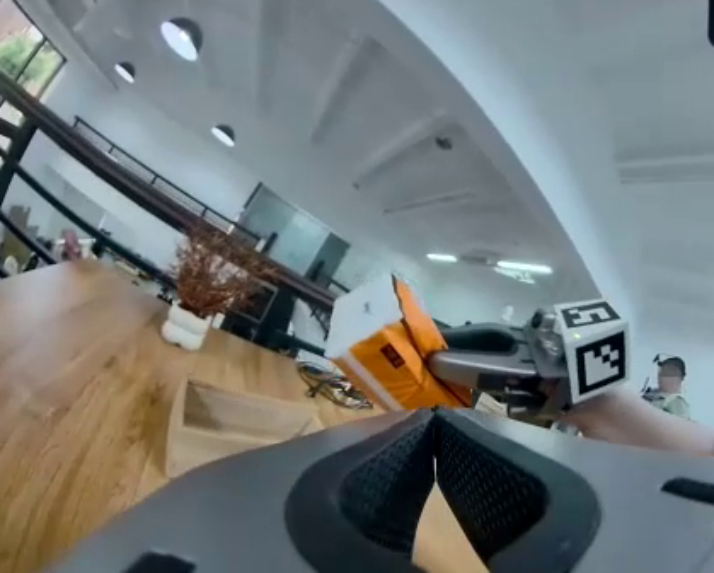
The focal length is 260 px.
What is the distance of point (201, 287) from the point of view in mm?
600

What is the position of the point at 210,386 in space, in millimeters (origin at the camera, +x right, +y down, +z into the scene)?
(-247, 161, 407)

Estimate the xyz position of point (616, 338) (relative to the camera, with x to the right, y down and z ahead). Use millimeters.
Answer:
(224, 50, 152)

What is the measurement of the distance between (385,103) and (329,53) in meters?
1.26

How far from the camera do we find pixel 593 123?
1721mm

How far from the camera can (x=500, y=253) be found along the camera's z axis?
219.76 inches

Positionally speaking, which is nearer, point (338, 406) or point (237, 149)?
point (338, 406)

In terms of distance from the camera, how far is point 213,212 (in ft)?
22.44

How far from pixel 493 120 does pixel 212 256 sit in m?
1.69

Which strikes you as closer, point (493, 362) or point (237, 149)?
point (493, 362)

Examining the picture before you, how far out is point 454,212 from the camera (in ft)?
17.90

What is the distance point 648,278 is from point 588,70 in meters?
4.05

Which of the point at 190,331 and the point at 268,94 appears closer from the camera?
the point at 190,331

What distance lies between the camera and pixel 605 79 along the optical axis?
1372 mm

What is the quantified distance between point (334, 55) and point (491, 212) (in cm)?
408.5

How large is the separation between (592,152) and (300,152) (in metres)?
7.08

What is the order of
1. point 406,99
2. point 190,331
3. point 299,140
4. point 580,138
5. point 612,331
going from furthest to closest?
point 299,140 > point 406,99 > point 580,138 > point 190,331 > point 612,331

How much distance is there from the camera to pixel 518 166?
1.48 m

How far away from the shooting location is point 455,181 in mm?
4510

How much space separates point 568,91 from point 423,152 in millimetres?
2893

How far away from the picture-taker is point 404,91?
3.36 m

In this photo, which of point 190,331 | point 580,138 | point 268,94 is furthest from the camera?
point 268,94

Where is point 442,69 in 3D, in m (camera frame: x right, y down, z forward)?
(0.422, -1.277, 1.166)
